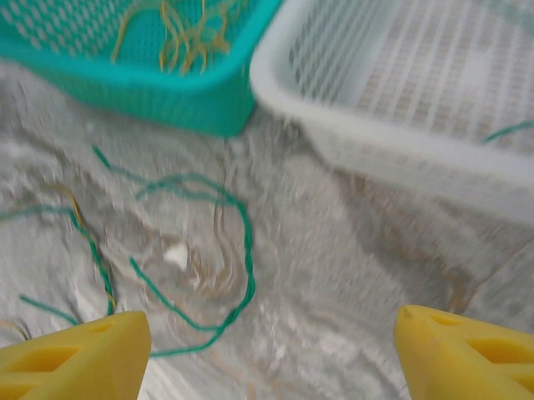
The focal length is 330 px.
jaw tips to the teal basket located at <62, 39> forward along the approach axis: 29 cm.
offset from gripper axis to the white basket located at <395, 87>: 11 cm right, 4 cm up.
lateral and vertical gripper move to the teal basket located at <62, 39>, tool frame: 21 cm left, 8 cm up.
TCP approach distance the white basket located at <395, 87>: 23 cm.
